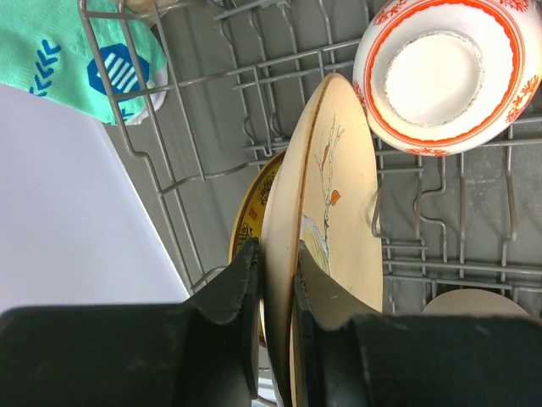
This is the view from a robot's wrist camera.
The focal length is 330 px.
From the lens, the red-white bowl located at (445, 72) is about 171 mm away.
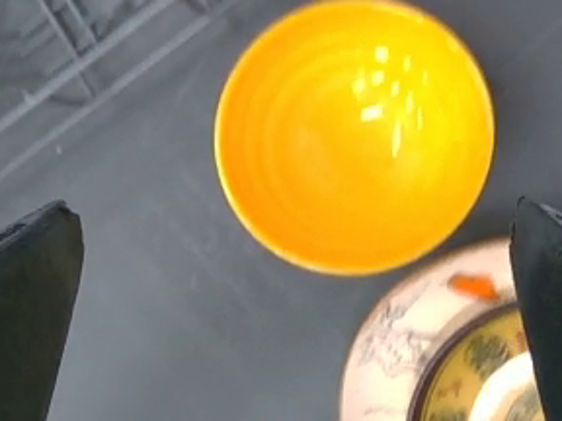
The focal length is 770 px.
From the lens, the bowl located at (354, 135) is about 381 mm away.
